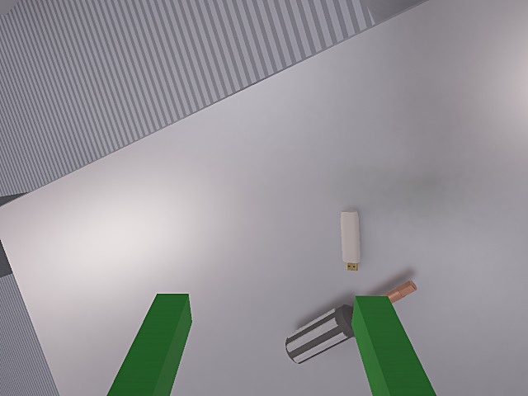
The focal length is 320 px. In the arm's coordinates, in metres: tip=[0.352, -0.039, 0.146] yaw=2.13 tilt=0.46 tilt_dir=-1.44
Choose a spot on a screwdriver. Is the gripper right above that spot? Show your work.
Screwdriver: at (331, 329)
Spot straight below the gripper: (340, 224)
Gap right in the picture: about 0.001 m
Gap up in the picture: about -0.076 m
Picture right, in the arm's axes = (cos(yaw), sin(yaw)) = (cos(2.13), sin(2.13)) = (-0.531, 0.848)
Picture up, in the arm's axes = (-sin(yaw), cos(yaw)) = (-0.848, -0.531)
Move = gap right * picture right + gap up * picture up = 0.001 * (-0.531, 0.848) + (-0.076) * (-0.848, -0.531) = (0.064, 0.041) m
Target = tip + move = (0.352, -0.039) + (0.064, 0.041) = (0.416, 0.002) m
Distance to move = sqrt(0.064^2 + 0.041^2) = 0.076 m
Lined up (within 0.02 m)? 0.076 >= 0.02, so no
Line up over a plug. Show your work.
Plug: at (351, 238)
Spot straight below the gripper: (340, 224)
Gap right in the picture: about 0.008 m
Gap up in the picture: about -0.010 m
Picture right, in the arm's axes = (cos(yaw), sin(yaw)) = (cos(2.13), sin(2.13)) = (-0.531, 0.848)
Picture up, in the arm's axes = (-sin(yaw), cos(yaw)) = (-0.848, -0.531)
Move = gap right * picture right + gap up * picture up = 0.008 * (-0.531, 0.848) + (-0.010) * (-0.848, -0.531) = (0.004, 0.012) m
Target = tip + move = (0.352, -0.039) + (0.004, 0.012) = (0.356, -0.027) m
Distance to move = sqrt(0.004^2 + 0.012^2) = 0.013 m
Lined up to begin with (within 0.02 m)? 0.013 < 0.02, so yes
